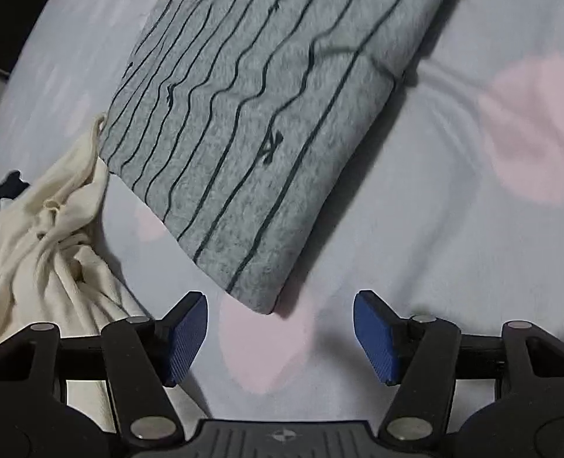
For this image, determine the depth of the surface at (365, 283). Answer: roughly 193mm
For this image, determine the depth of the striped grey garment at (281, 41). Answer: roughly 238mm
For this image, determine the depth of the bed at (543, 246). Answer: roughly 144mm
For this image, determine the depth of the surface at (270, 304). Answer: roughly 215mm
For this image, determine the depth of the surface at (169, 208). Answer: roughly 266mm
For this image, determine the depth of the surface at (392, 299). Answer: roughly 183mm
